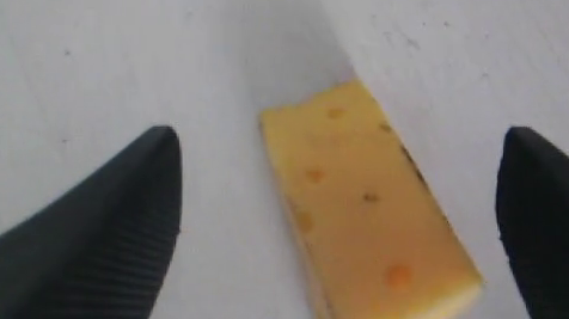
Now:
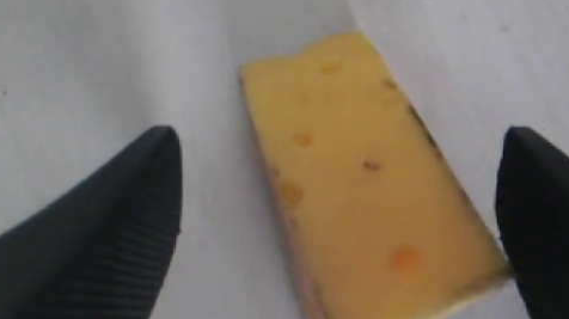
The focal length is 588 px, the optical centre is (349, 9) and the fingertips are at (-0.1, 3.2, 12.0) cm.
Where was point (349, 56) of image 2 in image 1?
[351, 104]
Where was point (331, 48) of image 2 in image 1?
[336, 97]
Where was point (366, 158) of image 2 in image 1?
[366, 191]
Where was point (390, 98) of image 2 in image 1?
[385, 139]
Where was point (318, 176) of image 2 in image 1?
[325, 203]
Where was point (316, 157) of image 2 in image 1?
[324, 190]
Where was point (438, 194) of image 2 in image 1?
[424, 220]
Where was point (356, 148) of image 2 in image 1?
[358, 183]
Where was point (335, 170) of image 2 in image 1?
[338, 198]
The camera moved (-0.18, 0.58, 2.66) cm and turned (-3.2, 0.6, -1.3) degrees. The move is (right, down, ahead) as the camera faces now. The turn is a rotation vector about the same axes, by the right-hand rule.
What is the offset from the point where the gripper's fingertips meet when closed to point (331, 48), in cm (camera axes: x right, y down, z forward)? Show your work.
In image 1: (336, 97)
Lens distortion: small
Corrected for the turn = (336, 97) rotated by (3.2, -0.6, 1.3) degrees = (328, 63)
Shift in y = 63 - 48 = 15 px
Pixels from centre = 63 - 9 = 54 px
Depth = (focal length * move down - pixels from centre * move ahead) / shift = (588 * 0.58 - 54 * 2.66) / 15 = (341.04 - 143.64) / 15 = 197.4 / 15 = 13.2 cm
Right of the camera = (x - centre x) * depth / focal length = (331 - 349) * 13.2 / 588 = -0.4 cm
Down from the camera = (y - centre y) * depth / focal length = (48 - 9) * 13.2 / 588 = 0.9 cm
From the fingertips = (right, down, depth) - fingertips = (-0.4, 0.9, 13.2) - (-0.1, 3.2, 12.0) = (-0.3, -2.3, 1.2) cm
Is that point where the fingertips would close? no
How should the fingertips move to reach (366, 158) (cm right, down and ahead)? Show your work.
In image 1: (366, 191)
Lens distortion: small, but the parallax is too slight for a reliable depth
Depth: about 10.9 cm
Right of the camera = (x - centre x) * depth / focal length = (366 - 349) * 10.9 / 588 = 0.3 cm
Down from the camera = (y - centre y) * depth / focal length = (158 - 9) * 10.9 / 588 = 2.8 cm
From the fingertips = (right, down, depth) - fingertips = (0.3, 2.8, 10.9) - (-0.1, 3.2, 12.0) = (0.4, -0.4, -1.1) cm
Is that point where the fingertips would close? yes
